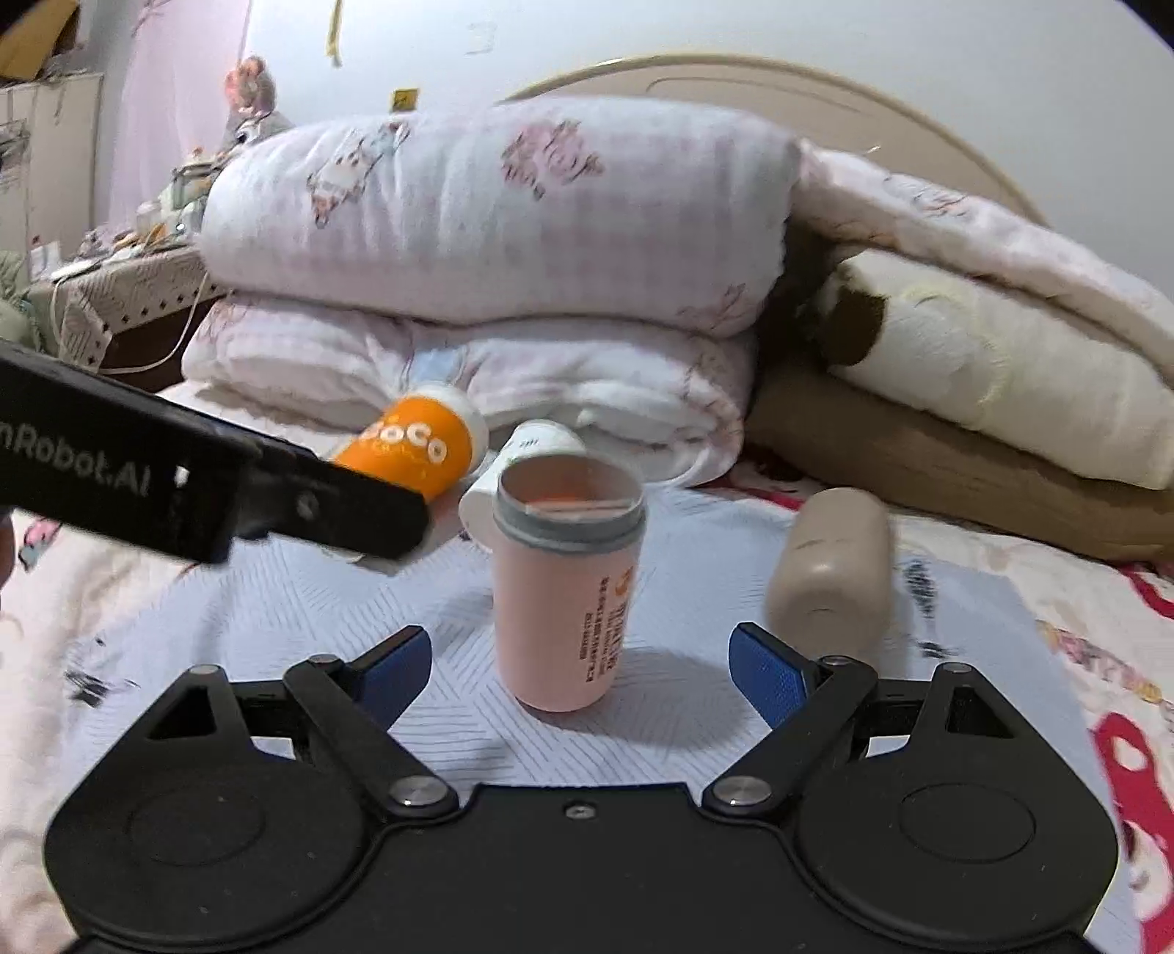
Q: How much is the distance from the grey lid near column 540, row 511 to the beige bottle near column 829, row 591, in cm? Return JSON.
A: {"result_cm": 16.0}
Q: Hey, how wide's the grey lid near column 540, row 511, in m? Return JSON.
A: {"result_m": 0.056}
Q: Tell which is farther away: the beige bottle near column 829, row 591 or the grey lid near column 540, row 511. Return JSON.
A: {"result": "beige bottle"}
